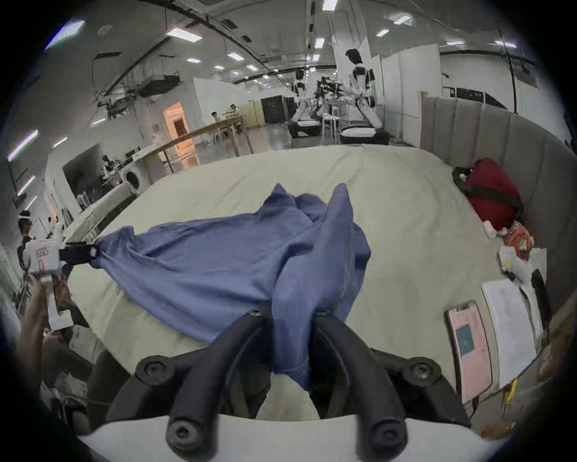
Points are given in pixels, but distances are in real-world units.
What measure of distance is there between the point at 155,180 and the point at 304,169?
9.099 feet

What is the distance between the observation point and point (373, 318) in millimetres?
204

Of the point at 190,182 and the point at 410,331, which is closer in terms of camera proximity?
the point at 410,331

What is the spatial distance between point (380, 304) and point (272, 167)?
665 millimetres

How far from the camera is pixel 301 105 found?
2922 mm

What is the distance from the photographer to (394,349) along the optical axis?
0.535 ft

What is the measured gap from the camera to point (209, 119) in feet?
18.029

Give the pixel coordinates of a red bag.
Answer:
(489, 194)

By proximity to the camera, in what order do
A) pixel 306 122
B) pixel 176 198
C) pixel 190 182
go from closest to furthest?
pixel 176 198 → pixel 190 182 → pixel 306 122

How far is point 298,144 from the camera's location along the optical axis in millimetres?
2988

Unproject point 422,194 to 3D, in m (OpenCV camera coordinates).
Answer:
(0.399, -0.109, 0.399)

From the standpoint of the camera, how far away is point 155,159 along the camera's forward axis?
82.99 inches

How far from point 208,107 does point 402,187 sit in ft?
25.408

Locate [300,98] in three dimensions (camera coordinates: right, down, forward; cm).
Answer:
(23.3, -271.3, 280.0)

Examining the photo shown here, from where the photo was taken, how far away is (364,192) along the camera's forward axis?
449 mm

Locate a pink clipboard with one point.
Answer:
(468, 347)

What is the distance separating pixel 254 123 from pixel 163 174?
5666mm

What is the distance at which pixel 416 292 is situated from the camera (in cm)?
21.4

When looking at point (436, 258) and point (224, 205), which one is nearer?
point (436, 258)

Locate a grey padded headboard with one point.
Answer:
(500, 141)
